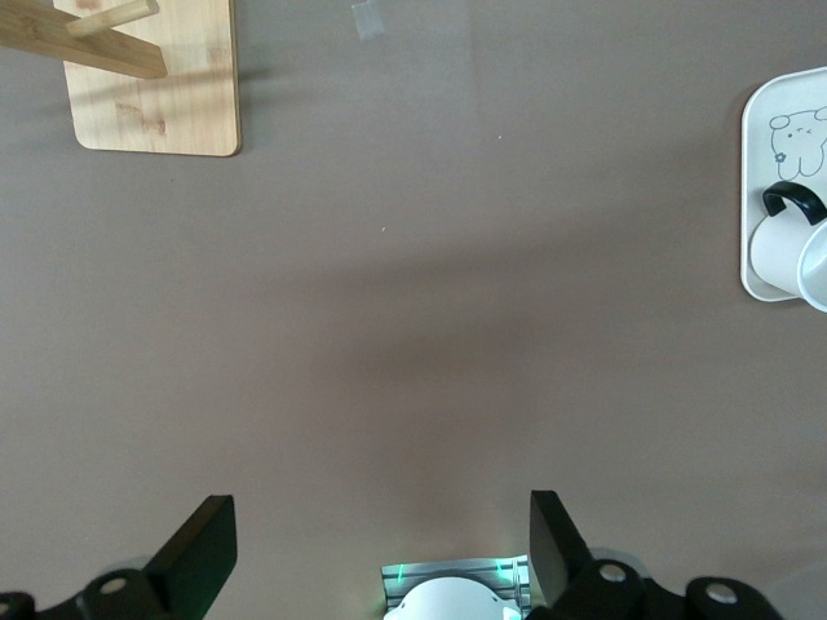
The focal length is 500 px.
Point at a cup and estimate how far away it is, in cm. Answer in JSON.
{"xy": [788, 248], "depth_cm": 45.0}
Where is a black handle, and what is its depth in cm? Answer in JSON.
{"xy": [805, 199], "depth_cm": 42.8}
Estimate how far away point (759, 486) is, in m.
0.598
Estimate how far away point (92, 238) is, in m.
0.528
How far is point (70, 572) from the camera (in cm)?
67.1
